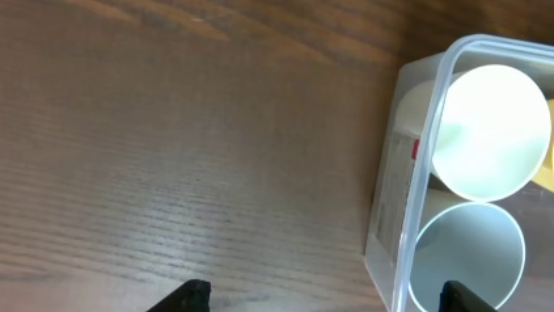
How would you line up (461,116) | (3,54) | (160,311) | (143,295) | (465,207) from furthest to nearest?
(143,295) → (3,54) → (465,207) → (461,116) → (160,311)

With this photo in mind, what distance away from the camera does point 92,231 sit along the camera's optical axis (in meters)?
0.311

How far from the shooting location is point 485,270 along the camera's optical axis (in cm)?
26.7

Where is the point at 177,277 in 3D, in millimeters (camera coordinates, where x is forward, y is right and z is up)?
(322, -72, -89)

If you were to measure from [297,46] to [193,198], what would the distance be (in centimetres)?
13.2

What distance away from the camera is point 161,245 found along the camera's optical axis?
31.7 cm

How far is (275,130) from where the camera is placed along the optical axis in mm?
310

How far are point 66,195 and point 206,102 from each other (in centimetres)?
11.4

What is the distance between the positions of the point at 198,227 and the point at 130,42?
5.34 inches

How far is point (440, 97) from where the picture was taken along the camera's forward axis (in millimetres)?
218

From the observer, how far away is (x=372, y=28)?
0.303m

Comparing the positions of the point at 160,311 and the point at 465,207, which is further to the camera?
the point at 465,207

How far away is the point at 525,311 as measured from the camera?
0.354 m

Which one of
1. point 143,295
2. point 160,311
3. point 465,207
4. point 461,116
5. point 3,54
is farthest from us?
point 143,295

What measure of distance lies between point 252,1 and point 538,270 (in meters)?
0.324

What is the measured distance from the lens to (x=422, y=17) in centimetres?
30.4

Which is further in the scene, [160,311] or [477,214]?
[477,214]

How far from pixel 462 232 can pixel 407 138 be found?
9.1cm

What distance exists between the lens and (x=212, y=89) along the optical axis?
0.988 ft

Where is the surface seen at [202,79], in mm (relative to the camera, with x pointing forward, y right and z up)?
(299, -51, 53)

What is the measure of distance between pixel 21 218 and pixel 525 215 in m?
0.383

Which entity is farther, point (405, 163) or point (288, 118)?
point (288, 118)

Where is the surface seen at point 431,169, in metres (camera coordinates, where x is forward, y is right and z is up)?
(0.239, 0.090, -0.008)
